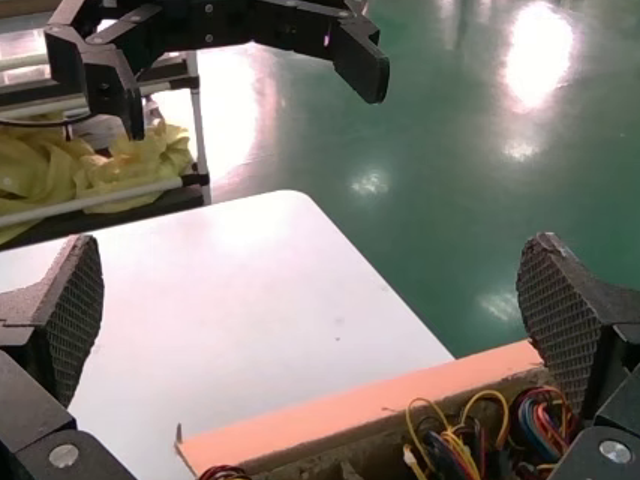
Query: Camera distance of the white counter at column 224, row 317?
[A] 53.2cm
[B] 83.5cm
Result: B
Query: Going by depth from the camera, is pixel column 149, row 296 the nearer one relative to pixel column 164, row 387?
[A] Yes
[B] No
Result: B
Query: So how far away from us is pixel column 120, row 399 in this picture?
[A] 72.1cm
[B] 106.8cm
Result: A
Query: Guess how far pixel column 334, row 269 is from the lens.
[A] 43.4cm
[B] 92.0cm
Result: B
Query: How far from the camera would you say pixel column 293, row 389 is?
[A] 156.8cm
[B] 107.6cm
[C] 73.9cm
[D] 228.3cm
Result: C
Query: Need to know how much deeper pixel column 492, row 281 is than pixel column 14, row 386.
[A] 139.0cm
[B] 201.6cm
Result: B
